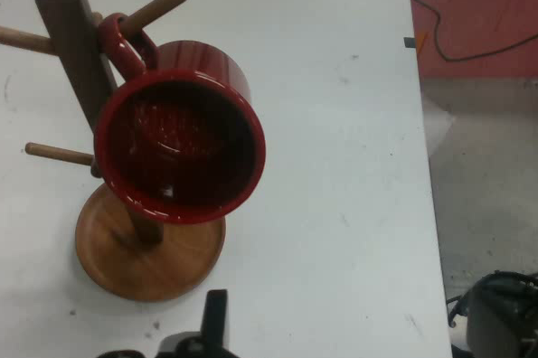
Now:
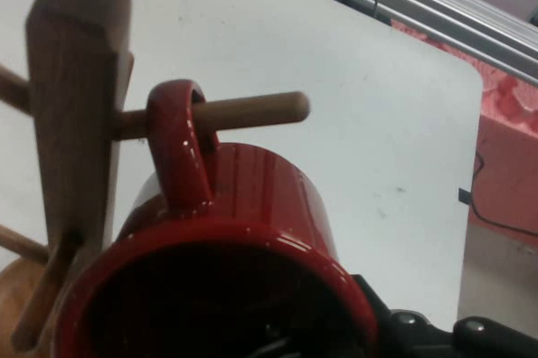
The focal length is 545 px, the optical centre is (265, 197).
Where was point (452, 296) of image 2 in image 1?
[417, 120]
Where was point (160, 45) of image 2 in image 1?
hidden
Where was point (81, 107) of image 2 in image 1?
[75, 35]
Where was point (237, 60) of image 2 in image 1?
[193, 6]
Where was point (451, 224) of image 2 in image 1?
[403, 68]
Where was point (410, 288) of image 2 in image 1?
[381, 126]
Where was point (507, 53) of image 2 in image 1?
out of view
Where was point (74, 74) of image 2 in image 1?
[64, 18]
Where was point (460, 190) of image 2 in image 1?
[405, 38]
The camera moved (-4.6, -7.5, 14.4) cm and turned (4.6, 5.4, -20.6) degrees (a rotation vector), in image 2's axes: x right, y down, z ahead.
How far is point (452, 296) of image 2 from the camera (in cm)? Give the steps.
Match in image 1: (417, 120)
Lens distortion: small
Without the rotation = (417, 120) rotated by (-4.6, -5.4, 20.6) degrees = (372, 212)
Parallax in y = 212 - 296 = -84 px
Pixels from centre = 212 - 197 = 15 px
Depth = (focal length × move down - pixels from centre × move ahead) / parallax = (545 × (-7.5) - 15 × 14.4) / (-84) = (-4087.5 - 216) / (-84) = -4303.5 / (-84) = 51.2 cm
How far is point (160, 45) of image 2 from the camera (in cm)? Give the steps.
Match in image 1: hidden, so can't triangulate
Estimated depth ≈ 56.1 cm
